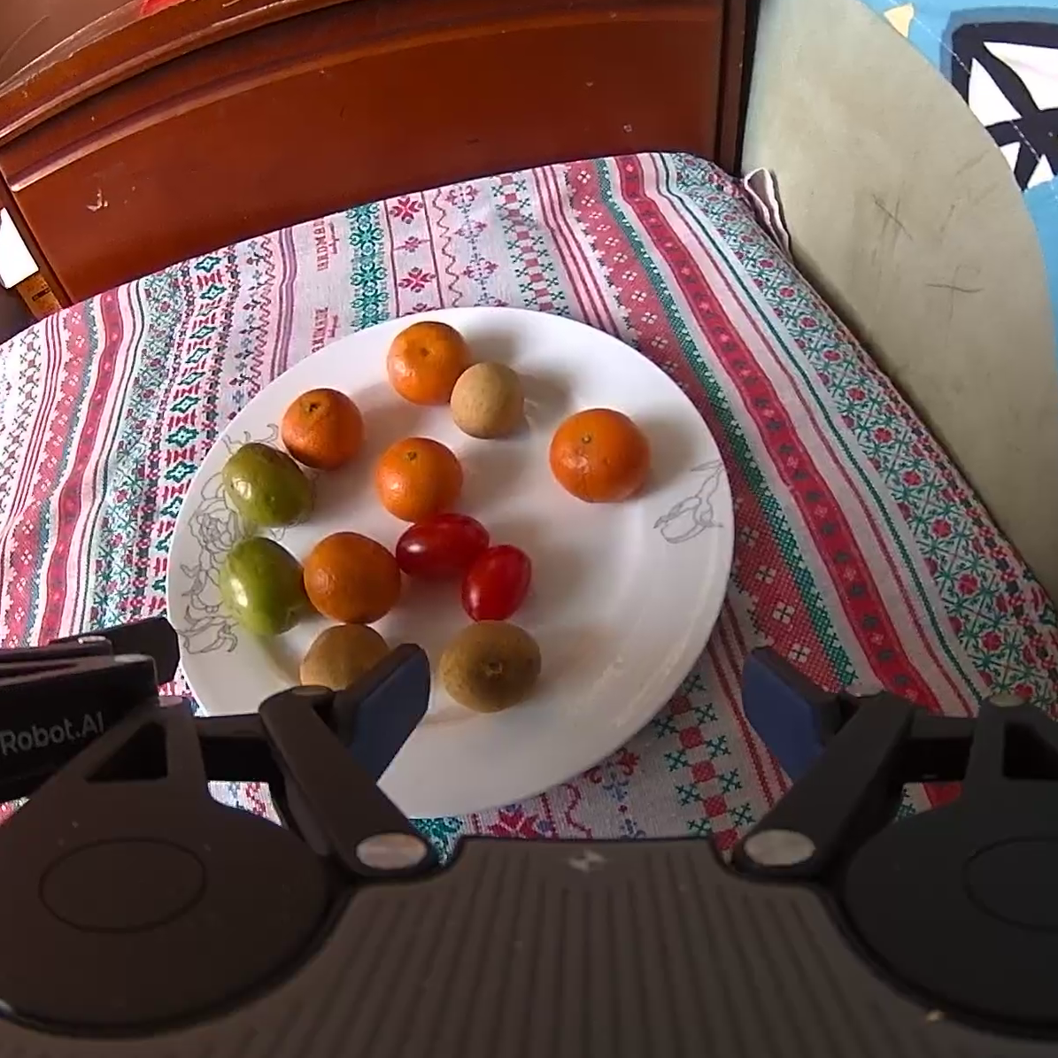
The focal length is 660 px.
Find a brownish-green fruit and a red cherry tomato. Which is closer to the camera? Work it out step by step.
Brownish-green fruit: pixel (492, 660), depth ≈ 17.5 cm
Red cherry tomato: pixel (497, 580), depth ≈ 20.0 cm
Depths: 17.5 < 20.0
Closer to the camera: brownish-green fruit
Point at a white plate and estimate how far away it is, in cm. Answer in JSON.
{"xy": [629, 580], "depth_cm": 21.1}
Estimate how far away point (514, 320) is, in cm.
27.1
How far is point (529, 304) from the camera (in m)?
0.298
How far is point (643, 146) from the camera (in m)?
0.346
